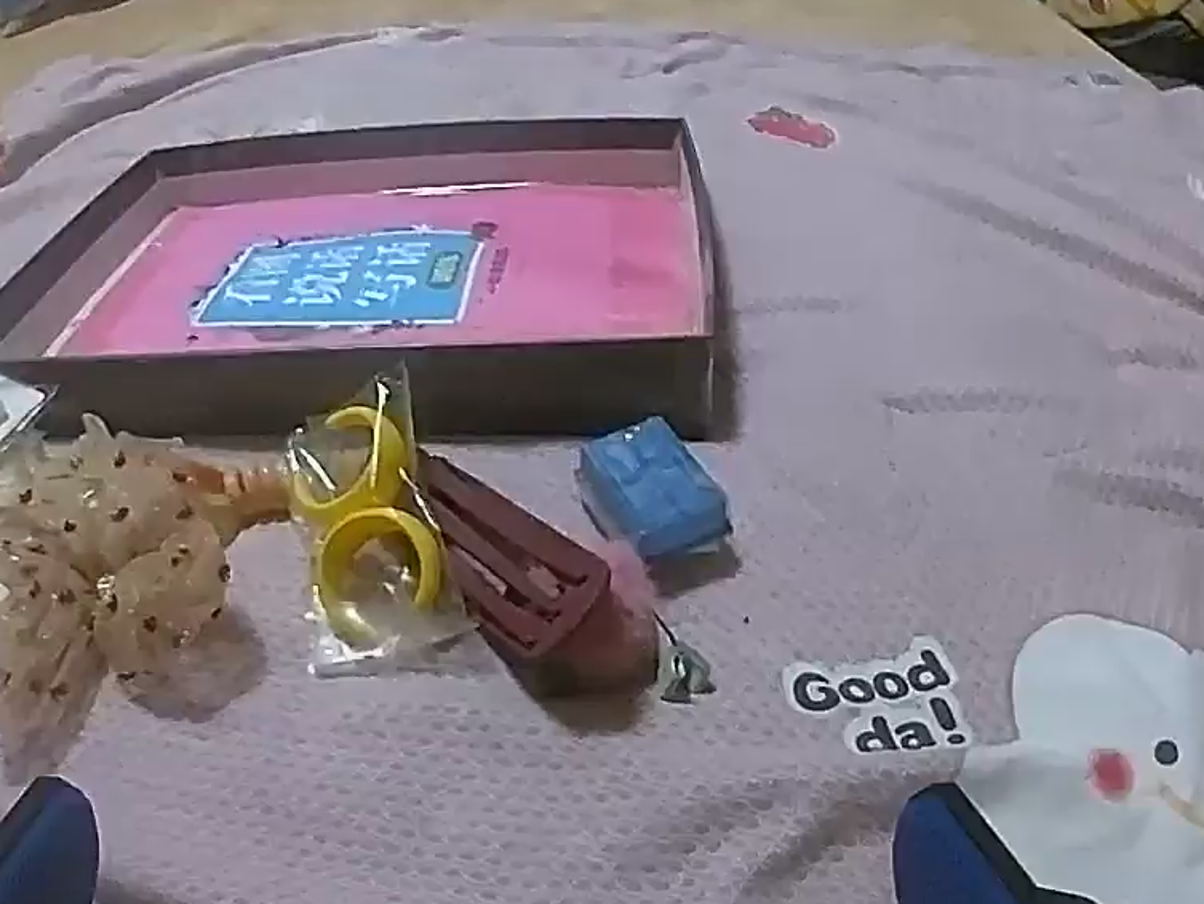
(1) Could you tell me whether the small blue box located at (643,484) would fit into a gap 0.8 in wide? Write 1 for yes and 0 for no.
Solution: 0
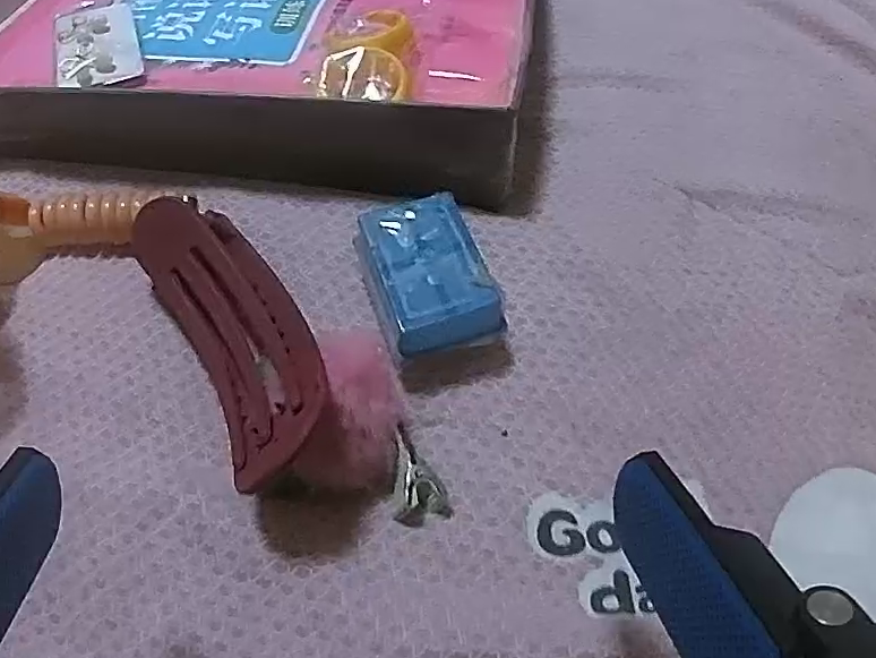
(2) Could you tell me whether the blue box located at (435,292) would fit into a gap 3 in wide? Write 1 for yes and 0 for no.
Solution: 1
